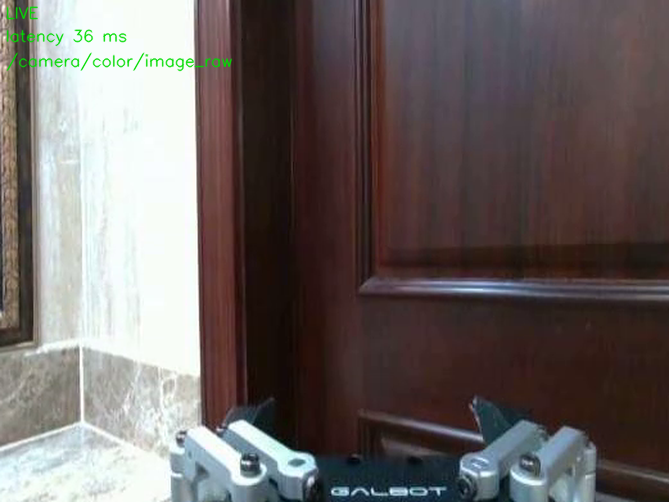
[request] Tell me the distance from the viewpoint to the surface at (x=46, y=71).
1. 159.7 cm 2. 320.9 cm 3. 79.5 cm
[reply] 3
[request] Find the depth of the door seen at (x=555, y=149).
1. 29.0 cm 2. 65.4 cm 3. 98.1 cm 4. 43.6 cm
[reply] 4
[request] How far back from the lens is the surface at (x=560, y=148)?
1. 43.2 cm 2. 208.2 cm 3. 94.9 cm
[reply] 1
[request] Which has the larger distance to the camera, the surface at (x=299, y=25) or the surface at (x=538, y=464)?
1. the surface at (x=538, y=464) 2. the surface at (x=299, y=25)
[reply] 2
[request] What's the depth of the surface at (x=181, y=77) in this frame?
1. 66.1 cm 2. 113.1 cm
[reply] 1
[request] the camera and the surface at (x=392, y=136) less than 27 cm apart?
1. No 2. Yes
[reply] 1
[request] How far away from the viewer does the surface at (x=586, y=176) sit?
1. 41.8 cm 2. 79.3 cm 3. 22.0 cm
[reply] 1
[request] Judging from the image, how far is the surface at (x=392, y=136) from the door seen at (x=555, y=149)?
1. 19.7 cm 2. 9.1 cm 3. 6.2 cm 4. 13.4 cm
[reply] 1
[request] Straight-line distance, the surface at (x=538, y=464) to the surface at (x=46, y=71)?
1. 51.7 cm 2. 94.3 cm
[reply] 2
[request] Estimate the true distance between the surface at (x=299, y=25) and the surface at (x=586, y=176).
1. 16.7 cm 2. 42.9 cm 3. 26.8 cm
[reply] 2
